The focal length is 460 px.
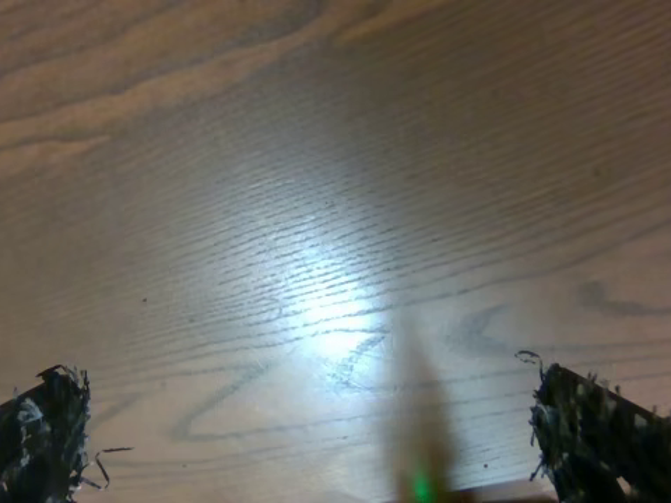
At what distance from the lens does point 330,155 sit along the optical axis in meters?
0.256

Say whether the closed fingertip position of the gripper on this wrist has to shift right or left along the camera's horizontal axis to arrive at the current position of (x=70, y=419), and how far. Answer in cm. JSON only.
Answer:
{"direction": "left", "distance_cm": 4.6}

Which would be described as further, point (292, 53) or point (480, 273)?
point (480, 273)

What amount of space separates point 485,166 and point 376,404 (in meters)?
0.184

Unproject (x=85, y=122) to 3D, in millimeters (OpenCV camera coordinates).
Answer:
(-143, -74, 247)

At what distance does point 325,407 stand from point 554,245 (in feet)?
0.627

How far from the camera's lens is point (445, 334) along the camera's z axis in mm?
307

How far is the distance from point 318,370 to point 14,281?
21.9 cm

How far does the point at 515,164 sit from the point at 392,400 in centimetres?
18.3

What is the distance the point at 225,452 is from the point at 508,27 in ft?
1.146

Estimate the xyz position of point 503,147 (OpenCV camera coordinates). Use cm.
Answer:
(9.1, -5.7, 25.3)

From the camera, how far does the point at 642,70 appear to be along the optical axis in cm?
23.6

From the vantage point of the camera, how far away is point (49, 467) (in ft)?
0.263

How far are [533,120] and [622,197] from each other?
0.231 ft

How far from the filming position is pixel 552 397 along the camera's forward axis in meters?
0.093

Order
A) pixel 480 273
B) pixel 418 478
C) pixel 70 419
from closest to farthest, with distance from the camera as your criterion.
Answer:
1. pixel 70 419
2. pixel 480 273
3. pixel 418 478

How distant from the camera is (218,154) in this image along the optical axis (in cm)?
25.5

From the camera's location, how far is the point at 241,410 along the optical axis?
341mm

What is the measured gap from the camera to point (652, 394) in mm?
326

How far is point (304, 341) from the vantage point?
1.022ft

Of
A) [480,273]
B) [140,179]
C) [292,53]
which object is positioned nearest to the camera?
[292,53]

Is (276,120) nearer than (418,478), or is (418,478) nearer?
(276,120)

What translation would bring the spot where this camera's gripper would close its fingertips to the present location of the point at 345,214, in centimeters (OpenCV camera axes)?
(1.4, -5.6, 17.6)

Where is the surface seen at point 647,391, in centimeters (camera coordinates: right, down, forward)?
(21.2, 9.6, 32.5)

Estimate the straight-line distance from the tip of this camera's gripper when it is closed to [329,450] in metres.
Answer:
0.290

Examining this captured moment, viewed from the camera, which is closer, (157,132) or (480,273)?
(157,132)

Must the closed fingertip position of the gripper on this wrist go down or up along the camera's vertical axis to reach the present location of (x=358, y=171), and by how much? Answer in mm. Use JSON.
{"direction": "up", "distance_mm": 80}
